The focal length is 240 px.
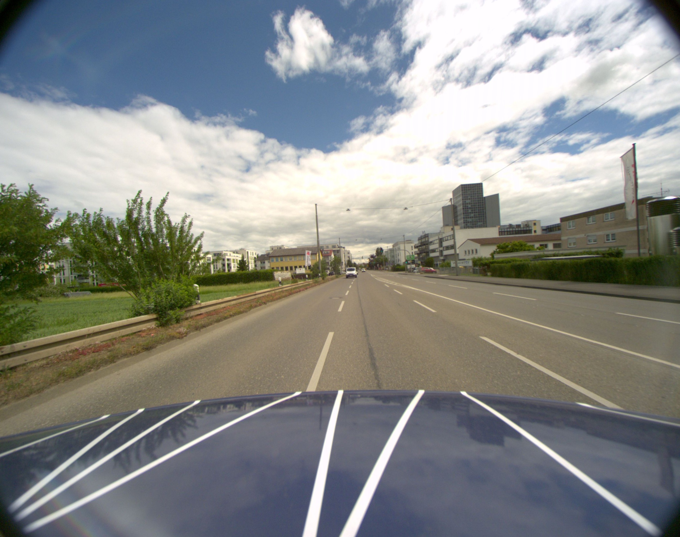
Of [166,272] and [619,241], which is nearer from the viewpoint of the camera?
[166,272]

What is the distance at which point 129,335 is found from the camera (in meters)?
4.89

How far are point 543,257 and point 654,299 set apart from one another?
19.7 meters

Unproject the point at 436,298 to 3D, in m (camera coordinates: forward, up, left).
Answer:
(12.18, -1.40, -4.85)

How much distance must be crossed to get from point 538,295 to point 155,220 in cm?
1621

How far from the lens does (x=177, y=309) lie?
5974mm

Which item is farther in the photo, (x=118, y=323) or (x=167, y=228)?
(x=118, y=323)

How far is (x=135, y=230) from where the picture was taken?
5.38m

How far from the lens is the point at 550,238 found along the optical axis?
55950mm

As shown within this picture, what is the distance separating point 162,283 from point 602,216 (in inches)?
1999

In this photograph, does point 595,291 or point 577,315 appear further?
point 595,291

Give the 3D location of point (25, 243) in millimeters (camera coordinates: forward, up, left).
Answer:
(3279, 385, 4338)

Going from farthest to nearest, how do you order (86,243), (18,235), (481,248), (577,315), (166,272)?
(481,248), (577,315), (166,272), (86,243), (18,235)

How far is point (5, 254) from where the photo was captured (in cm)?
333

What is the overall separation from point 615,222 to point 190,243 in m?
49.0

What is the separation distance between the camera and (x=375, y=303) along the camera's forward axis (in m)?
11.4

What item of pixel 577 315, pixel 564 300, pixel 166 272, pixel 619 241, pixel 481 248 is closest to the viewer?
pixel 166 272

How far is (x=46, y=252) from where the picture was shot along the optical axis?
3586 millimetres

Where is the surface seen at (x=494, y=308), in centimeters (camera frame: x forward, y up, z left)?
(899, -141, -577)

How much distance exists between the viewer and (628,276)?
12.7 m

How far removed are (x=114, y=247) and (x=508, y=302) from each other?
13609 millimetres

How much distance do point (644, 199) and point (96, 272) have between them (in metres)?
49.6

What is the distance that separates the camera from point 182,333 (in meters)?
5.89
